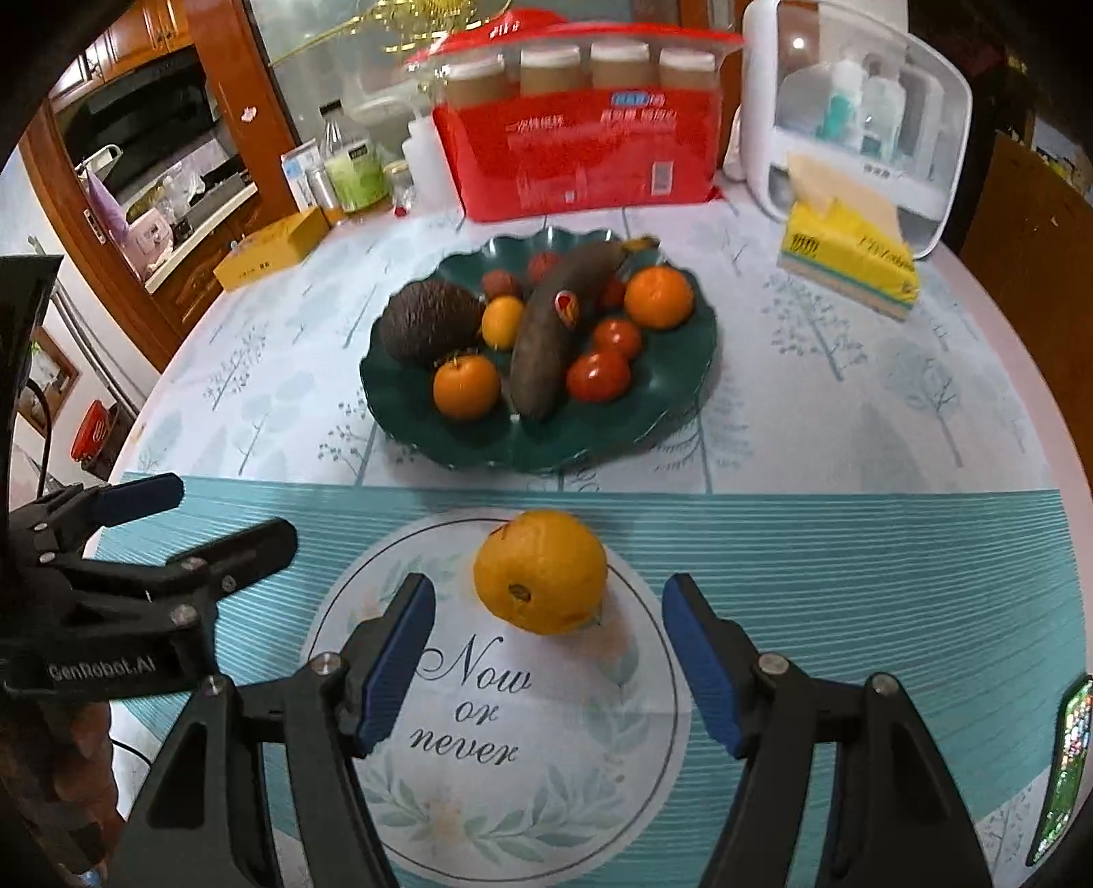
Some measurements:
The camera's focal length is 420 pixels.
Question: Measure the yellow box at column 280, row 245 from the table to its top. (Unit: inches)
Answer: 1.9

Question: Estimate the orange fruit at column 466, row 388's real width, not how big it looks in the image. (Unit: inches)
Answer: 1.5

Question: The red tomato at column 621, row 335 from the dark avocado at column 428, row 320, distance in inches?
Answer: 4.7

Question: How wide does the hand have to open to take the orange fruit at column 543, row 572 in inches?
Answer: 2.1

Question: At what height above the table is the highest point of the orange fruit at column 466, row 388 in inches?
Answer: 1.5

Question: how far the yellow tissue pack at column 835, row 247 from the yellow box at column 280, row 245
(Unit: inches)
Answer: 25.3

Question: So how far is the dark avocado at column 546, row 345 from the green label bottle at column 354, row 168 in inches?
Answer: 17.7

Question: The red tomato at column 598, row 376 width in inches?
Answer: 1.4

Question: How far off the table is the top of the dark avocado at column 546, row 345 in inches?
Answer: 2.1

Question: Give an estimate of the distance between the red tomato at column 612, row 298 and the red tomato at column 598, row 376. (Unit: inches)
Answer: 3.1

